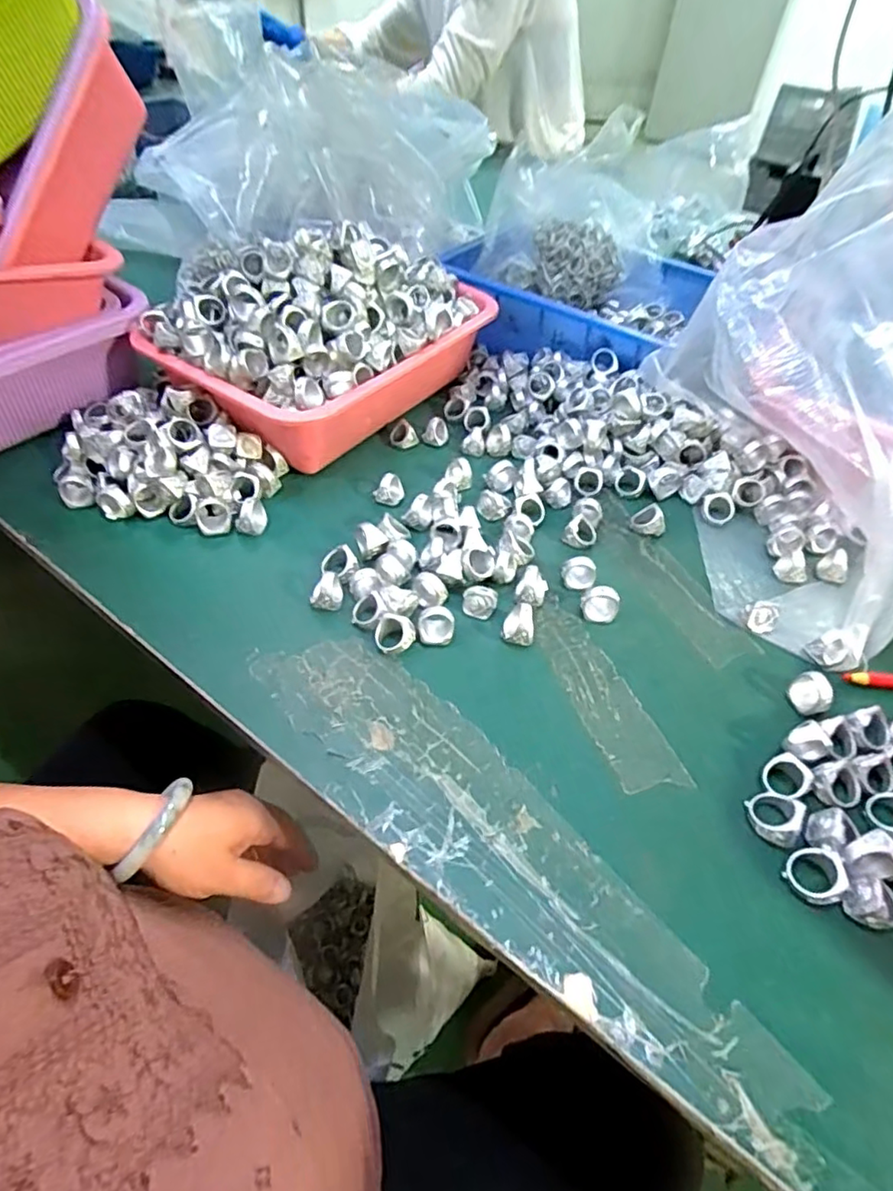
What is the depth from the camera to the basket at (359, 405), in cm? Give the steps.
Edges: (130, 345), (498, 311)
True size across the view ≈ 34.2 cm
Size in the image = √((498 − 130)² + (345 − 311)²) = 370 px
Focal length ≈ 610 px
Distance from the camera = focal length × true size ÷ size in the image = 610 × 34.2 ÷ 370 = 56.4 cm
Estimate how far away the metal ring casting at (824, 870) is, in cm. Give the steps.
Edges: (782, 877), (848, 877)
True size across the view ≈ 3.5 cm
Size in the image = 848 − 782 = 66 px
Distance from the camera = focal length × true size ÷ size in the image = 610 × 3.5 ÷ 66 = 32.3 cm
